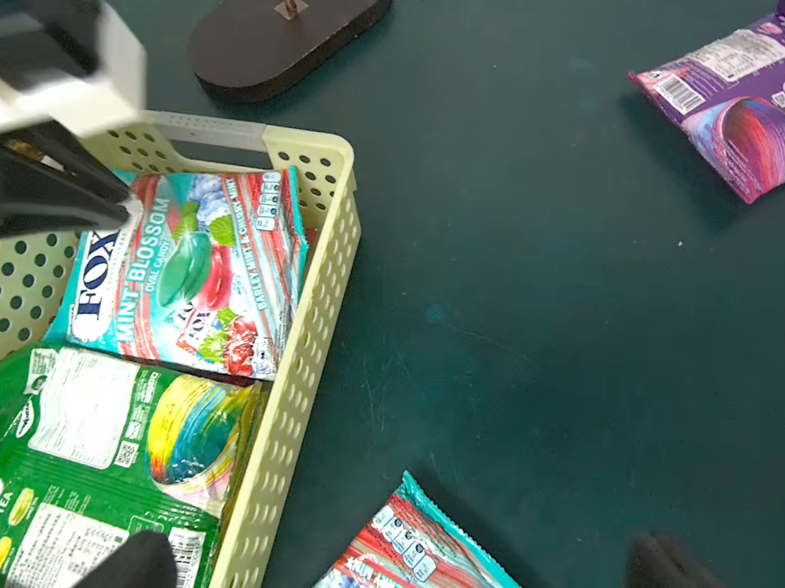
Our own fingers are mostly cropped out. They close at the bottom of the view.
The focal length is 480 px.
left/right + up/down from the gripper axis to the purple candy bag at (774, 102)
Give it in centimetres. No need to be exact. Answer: Move 29 centimetres to the right and 5 centimetres up.
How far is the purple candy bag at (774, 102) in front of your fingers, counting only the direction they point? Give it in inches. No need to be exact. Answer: Around 13 inches forward.
